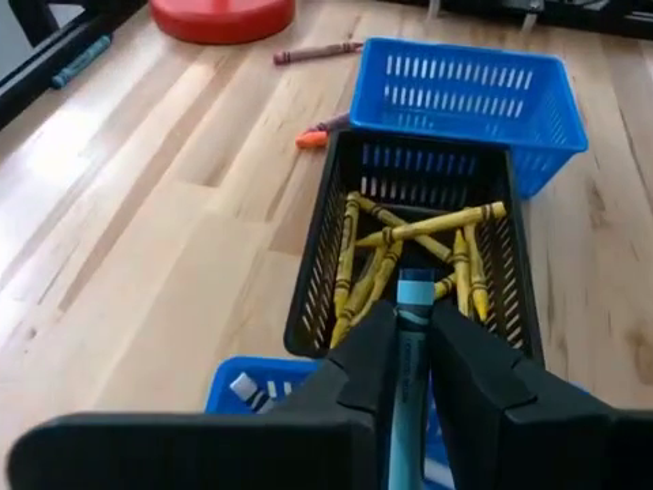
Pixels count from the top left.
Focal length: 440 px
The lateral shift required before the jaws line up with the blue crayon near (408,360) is 0.003 m left.
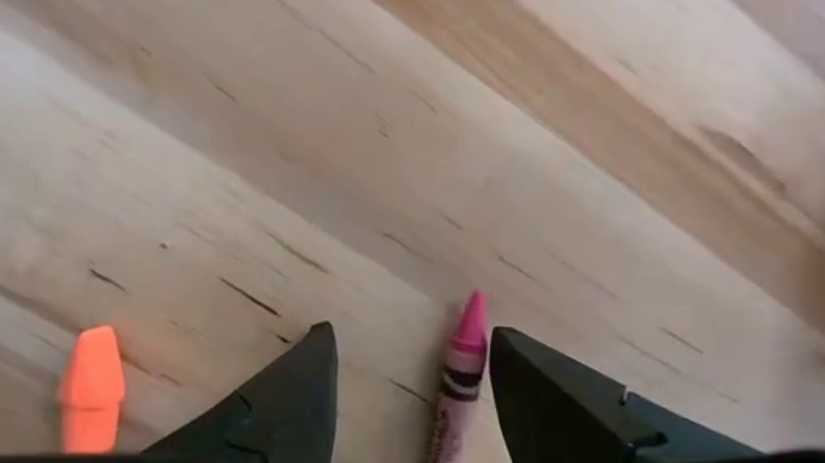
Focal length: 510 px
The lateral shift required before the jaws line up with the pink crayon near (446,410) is 0.006 m right.
